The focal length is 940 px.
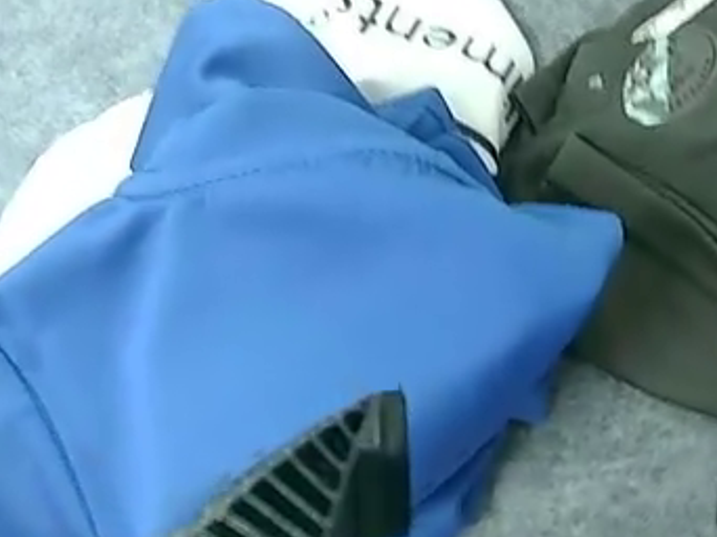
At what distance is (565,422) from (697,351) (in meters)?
0.050

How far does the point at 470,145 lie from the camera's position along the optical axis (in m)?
0.301

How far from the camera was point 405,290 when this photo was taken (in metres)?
0.211

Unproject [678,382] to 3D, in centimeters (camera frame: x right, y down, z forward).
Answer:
(9.7, 3.5, 28.0)

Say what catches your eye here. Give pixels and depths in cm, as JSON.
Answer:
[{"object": "blue shirt", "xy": [275, 317], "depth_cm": 21.8}, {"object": "white shirt", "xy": [403, 5], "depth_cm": 33.1}]

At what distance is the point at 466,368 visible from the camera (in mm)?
207

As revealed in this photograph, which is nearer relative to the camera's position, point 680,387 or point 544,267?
point 544,267

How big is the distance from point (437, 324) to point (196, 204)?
0.073 meters

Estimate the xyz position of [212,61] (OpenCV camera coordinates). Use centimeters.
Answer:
(-3.9, -5.6, 26.1)

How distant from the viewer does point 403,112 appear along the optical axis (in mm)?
281

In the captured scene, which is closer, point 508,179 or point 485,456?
point 485,456

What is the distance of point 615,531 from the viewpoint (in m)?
0.287

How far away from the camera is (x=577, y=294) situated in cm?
20.8

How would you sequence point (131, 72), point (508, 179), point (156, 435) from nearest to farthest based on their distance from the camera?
point (156, 435) < point (508, 179) < point (131, 72)

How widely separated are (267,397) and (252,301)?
0.88 inches

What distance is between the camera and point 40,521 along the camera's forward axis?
0.877 ft

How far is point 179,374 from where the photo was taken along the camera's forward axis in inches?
9.07

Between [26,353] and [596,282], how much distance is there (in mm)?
149
